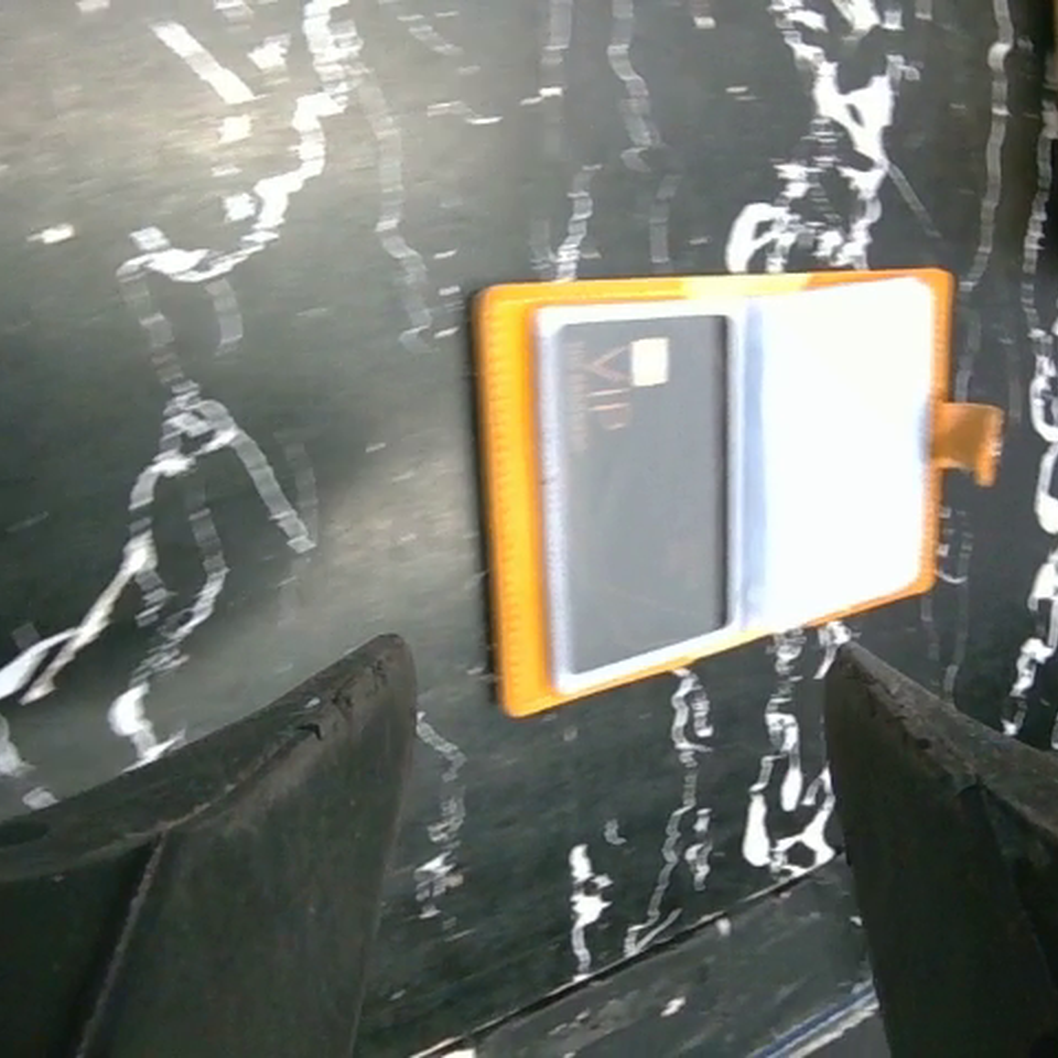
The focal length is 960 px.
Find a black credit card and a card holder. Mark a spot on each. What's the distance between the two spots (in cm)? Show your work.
Black credit card: pixel (638, 373), depth ≈ 23.1 cm
Card holder: pixel (721, 430), depth ≈ 24.9 cm
Offset in the image plane ≈ 2.5 cm
Depth offset = 24.9 - 23.1 = 1.8 cm
Distance = √(offset in the image plane² + depth offset²) = √(2.5² + 1.8²) = 3.1 cm
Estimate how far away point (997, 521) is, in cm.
34.3
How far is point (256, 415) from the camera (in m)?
0.192
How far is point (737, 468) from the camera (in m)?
0.255
